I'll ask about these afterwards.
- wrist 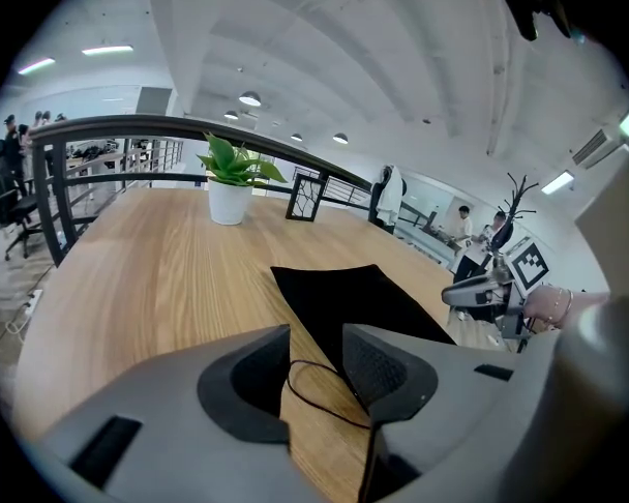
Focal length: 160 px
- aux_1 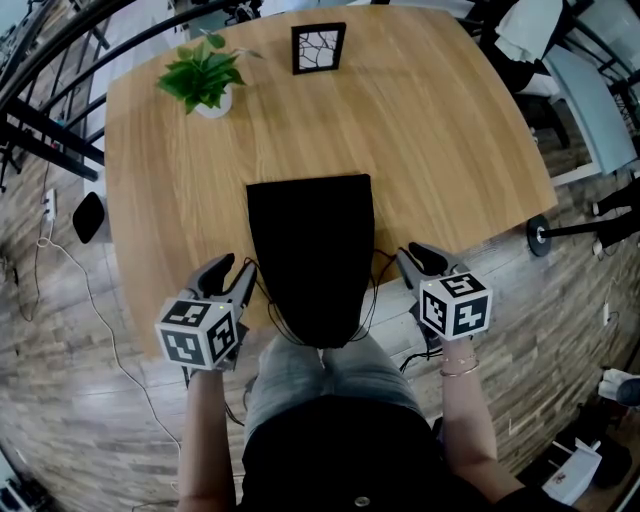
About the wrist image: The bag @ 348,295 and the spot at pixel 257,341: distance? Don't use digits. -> twenty-one centimetres
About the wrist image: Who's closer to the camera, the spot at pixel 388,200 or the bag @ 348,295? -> the bag @ 348,295
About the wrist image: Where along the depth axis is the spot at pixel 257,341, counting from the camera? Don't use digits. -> seven centimetres
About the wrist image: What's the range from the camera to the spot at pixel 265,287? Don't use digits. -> twenty-two centimetres
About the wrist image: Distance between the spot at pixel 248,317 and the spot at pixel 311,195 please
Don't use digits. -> forty-four centimetres
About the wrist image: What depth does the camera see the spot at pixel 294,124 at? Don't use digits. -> five hundred thirty-four centimetres
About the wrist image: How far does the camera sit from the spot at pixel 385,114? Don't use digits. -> three hundred sixty-three centimetres
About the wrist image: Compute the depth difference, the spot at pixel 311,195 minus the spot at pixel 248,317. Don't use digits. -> thirty-four centimetres
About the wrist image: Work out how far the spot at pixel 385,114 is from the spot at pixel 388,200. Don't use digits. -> five hundred seven centimetres
